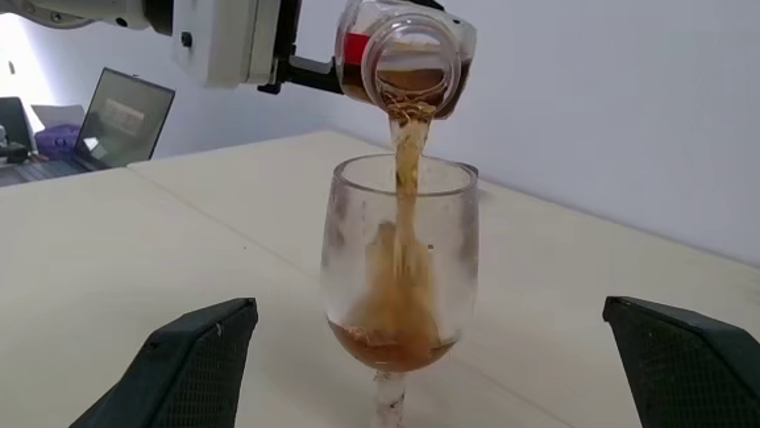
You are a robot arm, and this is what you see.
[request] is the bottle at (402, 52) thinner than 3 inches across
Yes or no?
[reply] yes
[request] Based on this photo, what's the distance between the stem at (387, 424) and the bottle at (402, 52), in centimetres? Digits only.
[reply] 15.6
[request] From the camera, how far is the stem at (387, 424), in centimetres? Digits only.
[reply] 23.1
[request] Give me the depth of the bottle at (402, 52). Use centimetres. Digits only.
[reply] 19.5
